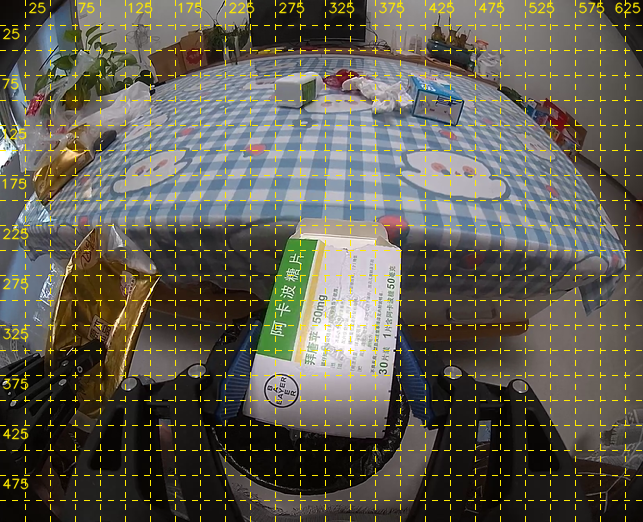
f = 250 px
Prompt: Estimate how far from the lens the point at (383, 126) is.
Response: About 9.9 inches.

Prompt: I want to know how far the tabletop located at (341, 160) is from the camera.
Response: About 8.3 inches.

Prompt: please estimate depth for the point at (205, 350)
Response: About 21.8 inches.

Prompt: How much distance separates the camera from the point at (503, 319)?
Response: About 15.7 inches.

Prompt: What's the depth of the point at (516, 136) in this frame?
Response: About 11.1 inches.

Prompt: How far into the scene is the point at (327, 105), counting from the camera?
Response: About 11.3 inches.

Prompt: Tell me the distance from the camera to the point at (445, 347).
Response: About 22.0 inches.

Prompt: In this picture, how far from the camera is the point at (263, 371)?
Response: About 3.8 inches.

